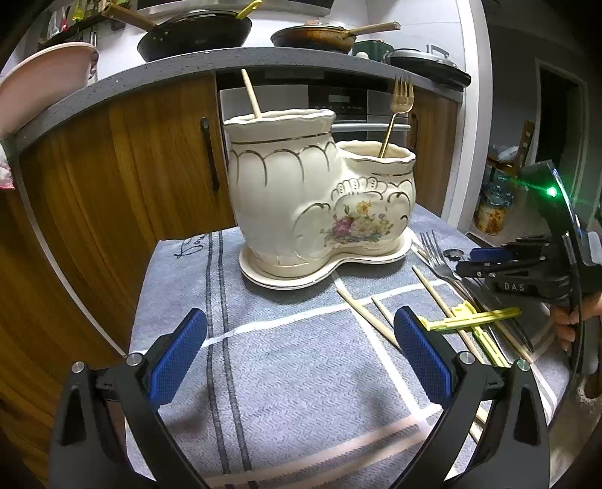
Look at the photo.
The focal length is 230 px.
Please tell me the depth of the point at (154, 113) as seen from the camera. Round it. The point at (154, 113) lies at roughly 31 centimetres from the camera.
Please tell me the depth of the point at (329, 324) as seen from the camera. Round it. The point at (329, 324) lies at roughly 18 centimetres from the camera.
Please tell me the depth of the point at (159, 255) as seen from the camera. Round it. The point at (159, 255) lies at roughly 28 centimetres from the camera.
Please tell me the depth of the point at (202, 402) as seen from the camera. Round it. The point at (202, 402) lies at roughly 13 centimetres from the camera.
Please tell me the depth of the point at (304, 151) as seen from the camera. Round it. The point at (304, 151) lies at roughly 14 centimetres from the camera.
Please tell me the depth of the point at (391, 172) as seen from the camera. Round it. The point at (391, 172) lies at roughly 17 centimetres from the camera.
